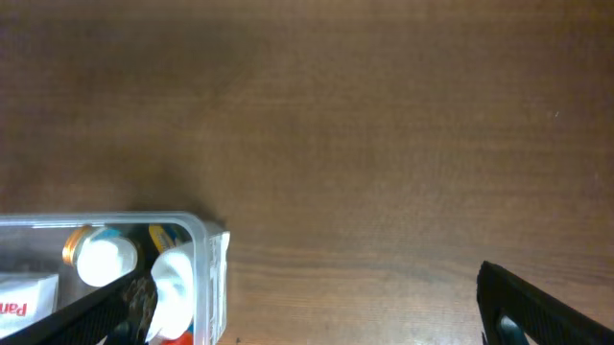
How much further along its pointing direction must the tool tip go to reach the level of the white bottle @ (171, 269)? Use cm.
~9.3 centimetres
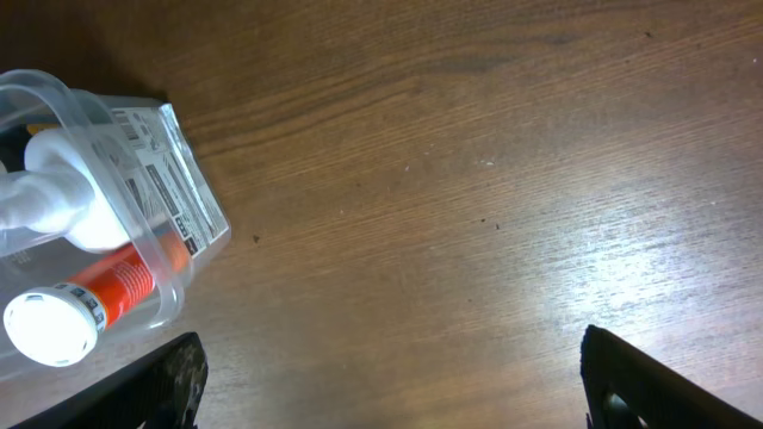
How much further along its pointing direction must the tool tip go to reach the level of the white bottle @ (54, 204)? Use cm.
~7.8 centimetres
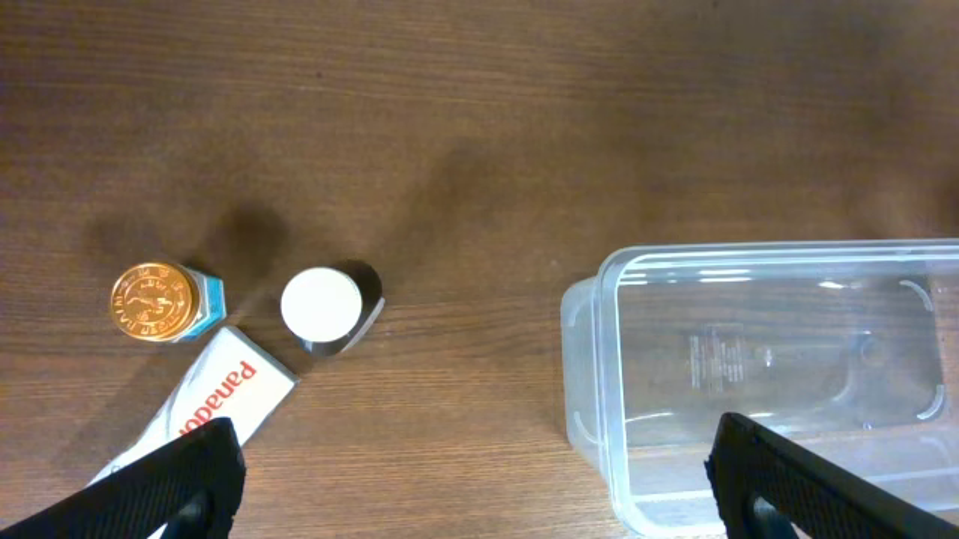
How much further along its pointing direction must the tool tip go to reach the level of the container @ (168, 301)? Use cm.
~13.6 centimetres
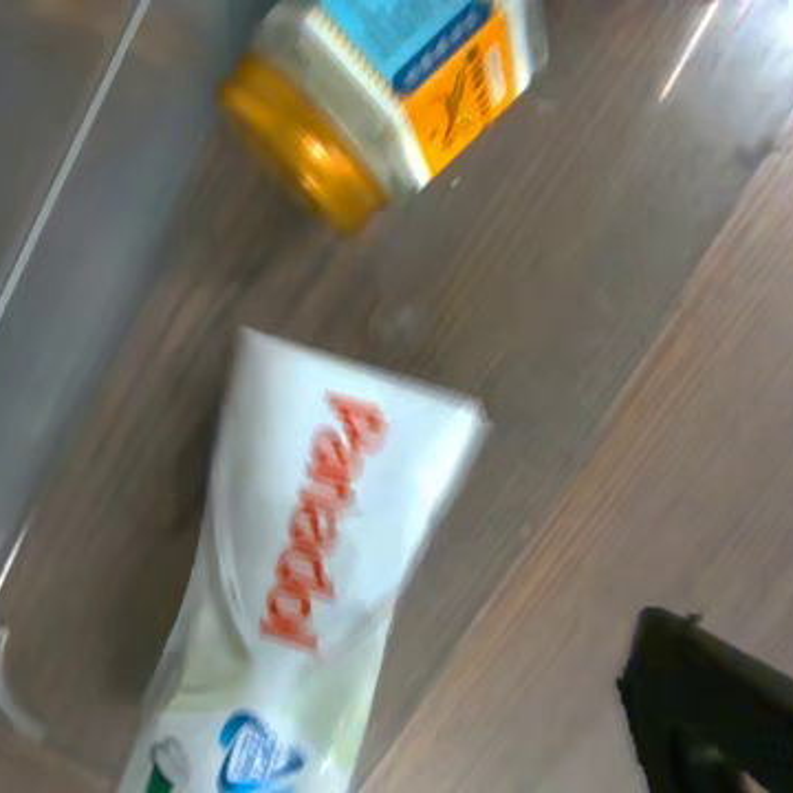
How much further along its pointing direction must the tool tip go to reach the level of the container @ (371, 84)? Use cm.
~5.9 centimetres
